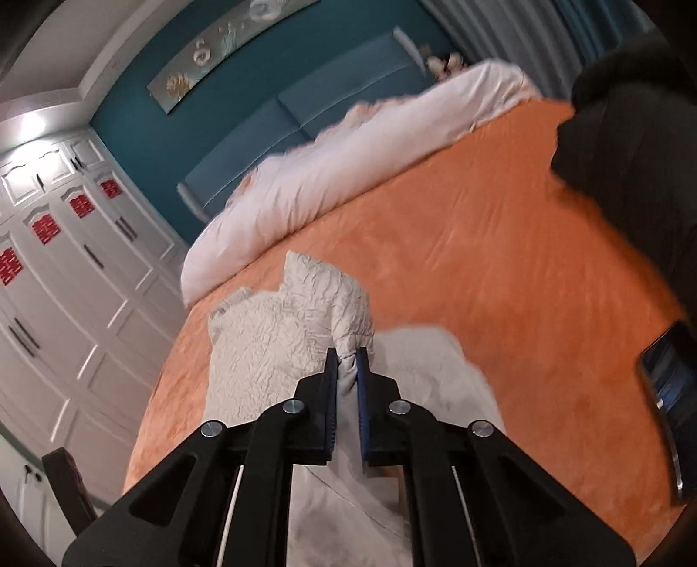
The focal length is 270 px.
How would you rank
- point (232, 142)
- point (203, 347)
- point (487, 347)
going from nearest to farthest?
point (487, 347) → point (203, 347) → point (232, 142)

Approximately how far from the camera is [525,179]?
37.8 cm

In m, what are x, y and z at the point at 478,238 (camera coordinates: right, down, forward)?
(0.193, -0.066, 0.359)

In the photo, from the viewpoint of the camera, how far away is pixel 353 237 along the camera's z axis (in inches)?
23.93

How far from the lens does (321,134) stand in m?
1.358

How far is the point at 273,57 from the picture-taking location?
1296mm

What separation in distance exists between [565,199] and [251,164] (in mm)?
1755

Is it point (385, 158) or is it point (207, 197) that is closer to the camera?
point (385, 158)

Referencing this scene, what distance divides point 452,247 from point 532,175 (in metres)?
0.227

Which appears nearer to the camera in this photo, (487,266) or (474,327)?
(474,327)

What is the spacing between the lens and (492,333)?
0.246 meters

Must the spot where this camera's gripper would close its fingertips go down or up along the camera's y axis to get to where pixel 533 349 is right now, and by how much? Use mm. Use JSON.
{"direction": "down", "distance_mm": 25}

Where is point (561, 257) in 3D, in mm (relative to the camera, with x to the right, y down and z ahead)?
(254, -31, 242)

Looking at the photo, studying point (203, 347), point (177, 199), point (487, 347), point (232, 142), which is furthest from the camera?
point (177, 199)

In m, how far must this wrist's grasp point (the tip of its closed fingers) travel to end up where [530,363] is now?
0.183

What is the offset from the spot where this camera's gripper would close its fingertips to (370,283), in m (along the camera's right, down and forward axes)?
(0.038, -0.037, 0.314)

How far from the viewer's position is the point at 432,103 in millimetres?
680

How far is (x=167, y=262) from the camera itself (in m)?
1.812

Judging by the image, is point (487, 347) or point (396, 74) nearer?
point (487, 347)

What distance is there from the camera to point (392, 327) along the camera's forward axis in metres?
0.343

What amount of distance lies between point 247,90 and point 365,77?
806mm

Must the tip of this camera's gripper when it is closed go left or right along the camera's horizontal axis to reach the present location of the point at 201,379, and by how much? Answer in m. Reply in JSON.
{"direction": "left", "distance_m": 0.365}

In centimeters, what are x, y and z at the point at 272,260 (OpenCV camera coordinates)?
(-25.0, -7.8, 86.6)

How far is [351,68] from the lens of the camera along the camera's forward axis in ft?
4.237

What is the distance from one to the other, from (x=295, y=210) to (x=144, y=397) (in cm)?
137.3

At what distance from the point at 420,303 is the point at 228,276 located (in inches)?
36.10

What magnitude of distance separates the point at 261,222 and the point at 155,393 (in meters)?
0.738
